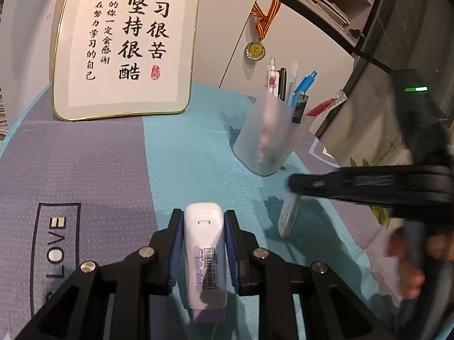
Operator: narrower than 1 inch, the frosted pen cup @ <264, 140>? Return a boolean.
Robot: False
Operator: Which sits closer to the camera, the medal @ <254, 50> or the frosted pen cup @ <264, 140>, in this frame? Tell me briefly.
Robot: Should be the frosted pen cup.
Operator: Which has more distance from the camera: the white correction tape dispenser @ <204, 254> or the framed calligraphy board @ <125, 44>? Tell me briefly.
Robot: Farther: the framed calligraphy board
